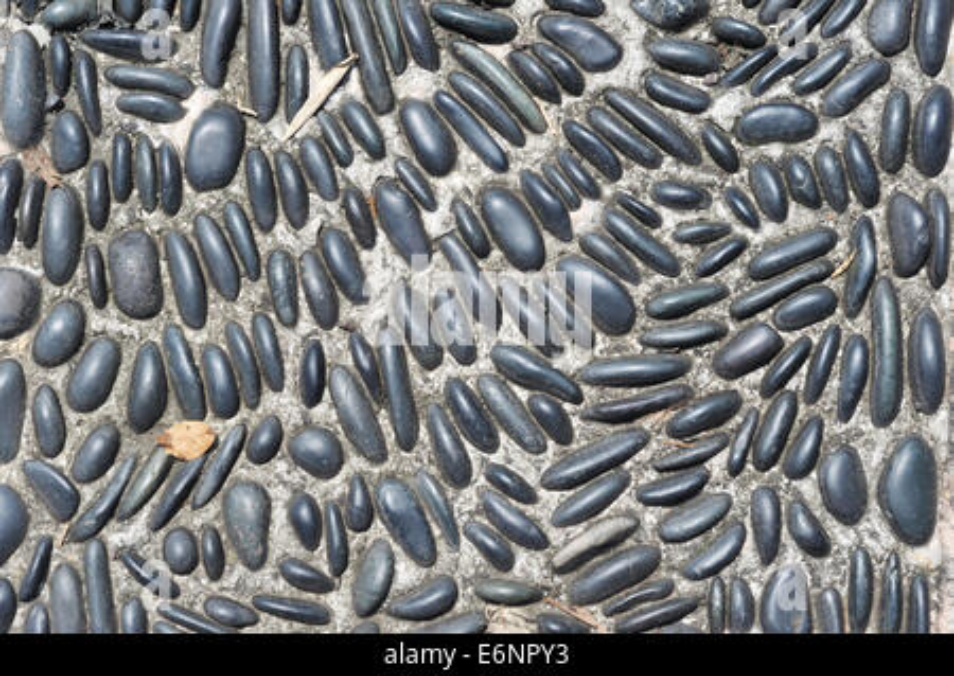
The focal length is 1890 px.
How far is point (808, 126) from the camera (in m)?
0.95
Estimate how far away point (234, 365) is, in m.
0.95
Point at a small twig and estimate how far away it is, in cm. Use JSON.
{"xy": [319, 96], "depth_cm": 95.6}
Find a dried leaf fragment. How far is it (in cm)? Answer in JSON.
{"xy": [187, 439], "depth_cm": 95.0}
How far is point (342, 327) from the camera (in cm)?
95.3
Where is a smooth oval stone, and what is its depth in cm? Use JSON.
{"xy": [887, 354], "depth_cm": 94.4}
